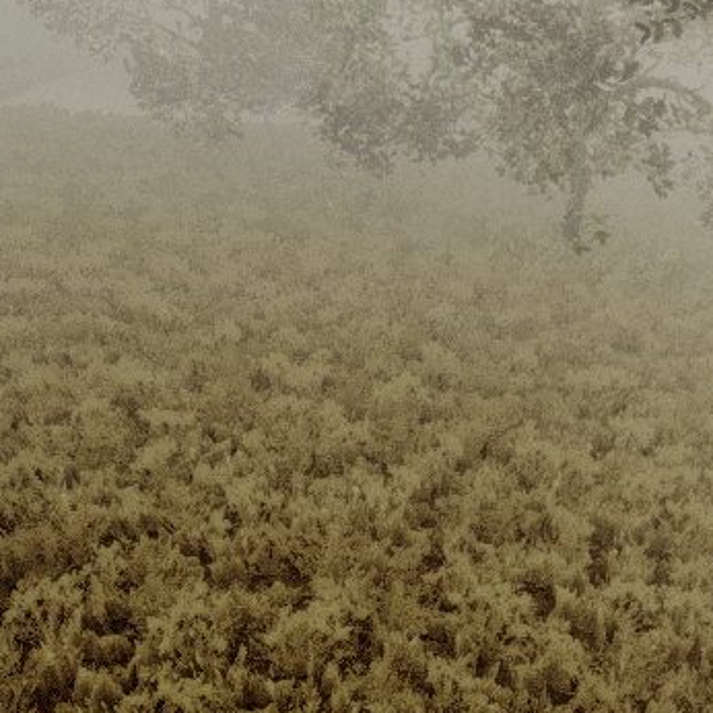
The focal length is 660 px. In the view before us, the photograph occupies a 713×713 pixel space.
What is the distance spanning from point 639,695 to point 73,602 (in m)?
4.45

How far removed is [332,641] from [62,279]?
9.87 metres

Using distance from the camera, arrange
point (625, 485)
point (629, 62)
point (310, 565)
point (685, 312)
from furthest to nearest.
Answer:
point (685, 312)
point (629, 62)
point (625, 485)
point (310, 565)

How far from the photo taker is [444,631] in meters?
5.40

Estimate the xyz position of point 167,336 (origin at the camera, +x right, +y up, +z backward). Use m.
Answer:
(-2.71, 0.24, -10.60)

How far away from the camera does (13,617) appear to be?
5273 millimetres

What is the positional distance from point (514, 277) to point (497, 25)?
178 inches

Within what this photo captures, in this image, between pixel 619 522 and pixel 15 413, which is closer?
pixel 619 522

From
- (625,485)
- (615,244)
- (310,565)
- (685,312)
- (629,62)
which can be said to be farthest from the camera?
(615,244)

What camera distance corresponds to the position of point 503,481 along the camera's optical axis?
288 inches

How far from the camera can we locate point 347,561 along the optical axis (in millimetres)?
6332

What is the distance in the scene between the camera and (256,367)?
9516 mm

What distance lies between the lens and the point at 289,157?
25.7 meters

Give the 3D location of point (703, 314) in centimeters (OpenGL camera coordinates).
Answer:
(680, 84, -1206)

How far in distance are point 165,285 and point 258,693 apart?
9.01 meters

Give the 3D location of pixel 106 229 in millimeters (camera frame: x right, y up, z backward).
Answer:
(-4943, 2505, -14935)

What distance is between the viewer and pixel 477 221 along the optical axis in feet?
57.0

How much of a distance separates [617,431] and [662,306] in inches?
232

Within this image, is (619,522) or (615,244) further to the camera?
(615,244)

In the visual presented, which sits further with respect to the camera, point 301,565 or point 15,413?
point 15,413

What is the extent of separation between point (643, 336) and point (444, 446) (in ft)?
17.0

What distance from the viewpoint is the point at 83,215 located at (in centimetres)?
1658

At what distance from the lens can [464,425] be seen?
7.51 m
